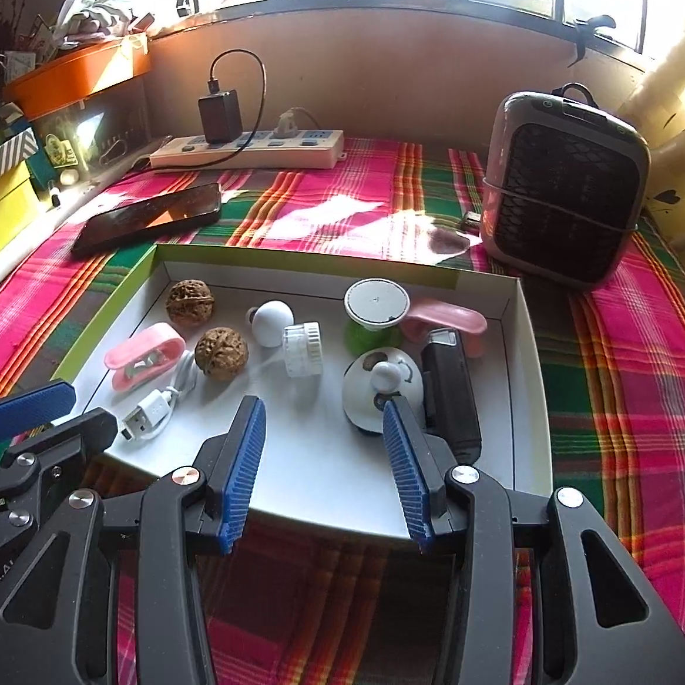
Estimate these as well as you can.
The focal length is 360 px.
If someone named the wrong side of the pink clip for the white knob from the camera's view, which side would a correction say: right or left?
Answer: Right.
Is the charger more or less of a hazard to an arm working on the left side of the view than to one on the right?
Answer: More.
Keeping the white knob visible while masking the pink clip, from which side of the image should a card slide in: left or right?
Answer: Left.
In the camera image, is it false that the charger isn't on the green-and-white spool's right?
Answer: No.
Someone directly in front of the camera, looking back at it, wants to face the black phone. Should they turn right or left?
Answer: Right.
